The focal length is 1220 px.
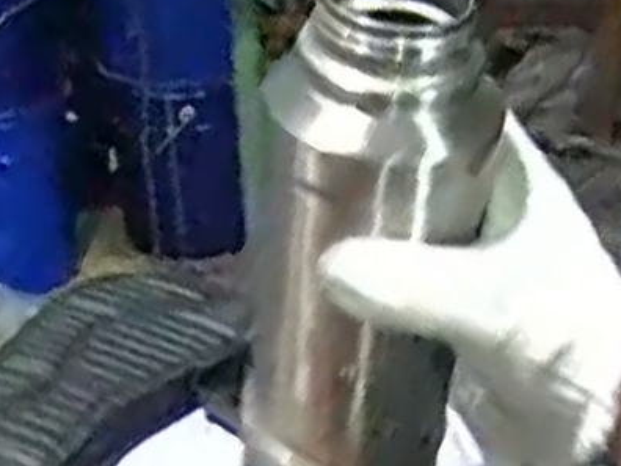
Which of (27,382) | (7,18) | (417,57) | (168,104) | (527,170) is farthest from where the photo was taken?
(168,104)

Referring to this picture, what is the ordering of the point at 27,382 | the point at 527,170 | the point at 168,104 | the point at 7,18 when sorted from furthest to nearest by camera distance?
the point at 168,104, the point at 7,18, the point at 27,382, the point at 527,170

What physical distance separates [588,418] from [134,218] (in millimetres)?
1990

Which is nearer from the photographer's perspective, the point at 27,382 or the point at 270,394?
the point at 270,394

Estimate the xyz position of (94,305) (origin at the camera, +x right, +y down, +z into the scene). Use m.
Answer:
(-0.127, 0.043, 0.725)

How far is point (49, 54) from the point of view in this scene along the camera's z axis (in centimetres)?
209.9

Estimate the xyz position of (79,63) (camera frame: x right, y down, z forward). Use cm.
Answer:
(-39.3, -28.8, 210.0)

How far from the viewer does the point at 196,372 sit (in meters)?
0.674

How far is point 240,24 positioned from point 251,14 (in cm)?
2.7

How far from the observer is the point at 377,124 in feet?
1.270

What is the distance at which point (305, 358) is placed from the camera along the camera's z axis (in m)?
0.449

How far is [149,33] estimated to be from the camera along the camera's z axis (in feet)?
6.664

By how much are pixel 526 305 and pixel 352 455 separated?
0.333 feet

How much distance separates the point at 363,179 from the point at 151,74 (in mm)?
1757

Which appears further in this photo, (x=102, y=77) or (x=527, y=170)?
(x=102, y=77)

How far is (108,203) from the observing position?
7.556ft

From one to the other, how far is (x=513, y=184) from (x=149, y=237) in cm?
199.0

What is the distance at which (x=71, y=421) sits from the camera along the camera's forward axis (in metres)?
0.636

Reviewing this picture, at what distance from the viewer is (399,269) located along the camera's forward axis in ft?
1.311

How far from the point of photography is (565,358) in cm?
40.7

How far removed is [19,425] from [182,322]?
12.8 cm

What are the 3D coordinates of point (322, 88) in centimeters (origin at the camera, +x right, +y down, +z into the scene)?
(0.4, -4.6, 39.0)
